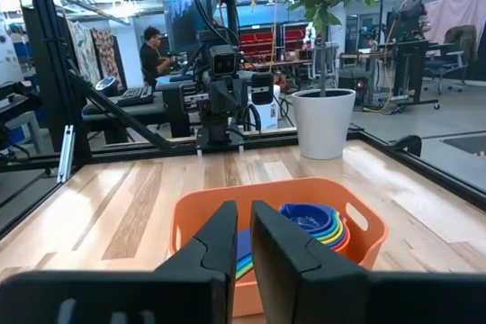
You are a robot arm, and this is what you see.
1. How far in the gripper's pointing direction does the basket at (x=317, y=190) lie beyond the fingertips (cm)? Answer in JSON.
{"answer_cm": 24.6}
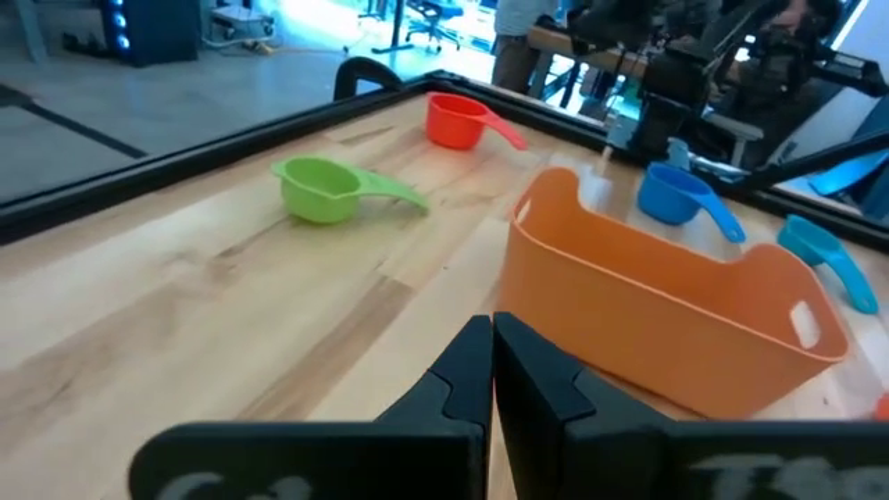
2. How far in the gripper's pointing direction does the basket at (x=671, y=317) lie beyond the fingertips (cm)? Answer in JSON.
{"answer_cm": 14.1}
